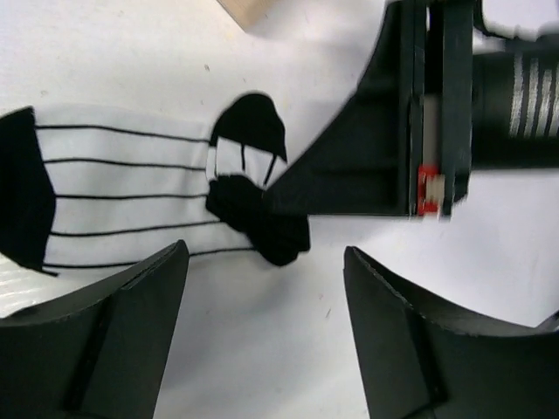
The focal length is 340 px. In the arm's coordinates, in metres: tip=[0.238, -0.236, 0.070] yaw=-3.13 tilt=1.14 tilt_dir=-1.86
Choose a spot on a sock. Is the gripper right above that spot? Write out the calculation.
Sock: pixel (247, 156)
Going straight down, the gripper lands at: (213, 256)
Gap right in the image ≈ 0.011 m
Gap up in the image ≈ 0.058 m
Image right, in the arm's axes = (cos(yaw), sin(yaw)) = (cos(-3.13), sin(-3.13)) = (-1.000, -0.012)
Image up, in the arm's axes = (-sin(yaw), cos(yaw)) = (0.012, -1.000)
Move = gap right · image right + gap up · image up = 0.011 · (-1.000, -0.012) + 0.058 · (0.012, -1.000) = (-0.010, -0.058) m
Goal = tip + move = (0.238, -0.236) + (-0.010, -0.058) = (0.228, -0.294) m
Distance to move = √((-0.010)² + (-0.058)²) = 0.059 m
Lined up (within 0.02 m)? 0.059 ≥ 0.02, so no
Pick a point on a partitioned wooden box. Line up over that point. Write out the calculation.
Partitioned wooden box: pixel (245, 12)
Going straight down, the gripper lands at: (213, 256)
Gap right in the image ≈ 0.007 m
Gap up in the image ≈ 0.151 m
Image right, in the arm's axes = (cos(yaw), sin(yaw)) = (cos(-3.13), sin(-3.13)) = (-1.000, -0.012)
Image up, in the arm's axes = (-sin(yaw), cos(yaw)) = (0.012, -1.000)
Move = gap right · image right + gap up · image up = 0.007 · (-1.000, -0.012) + 0.151 · (0.012, -1.000) = (-0.005, -0.151) m
Goal = tip + move = (0.238, -0.236) + (-0.005, -0.151) = (0.233, -0.387) m
Distance to move = √((-0.005)² + (-0.151)²) = 0.151 m
Lined up before the move (within 0.02 m)? 0.151 ≥ 0.02, so no
